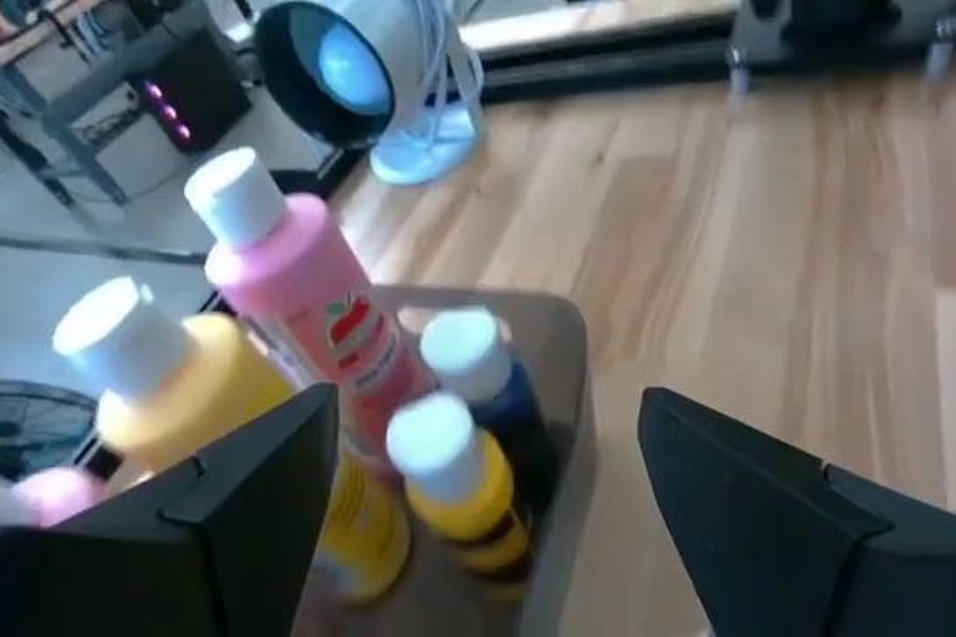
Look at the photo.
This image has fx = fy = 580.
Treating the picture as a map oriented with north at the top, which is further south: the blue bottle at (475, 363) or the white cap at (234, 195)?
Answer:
the blue bottle
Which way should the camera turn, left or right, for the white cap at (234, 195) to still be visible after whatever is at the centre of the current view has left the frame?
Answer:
left
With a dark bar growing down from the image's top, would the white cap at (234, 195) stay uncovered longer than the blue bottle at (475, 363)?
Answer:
no
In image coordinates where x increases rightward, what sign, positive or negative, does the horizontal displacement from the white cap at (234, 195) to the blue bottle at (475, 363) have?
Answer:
positive
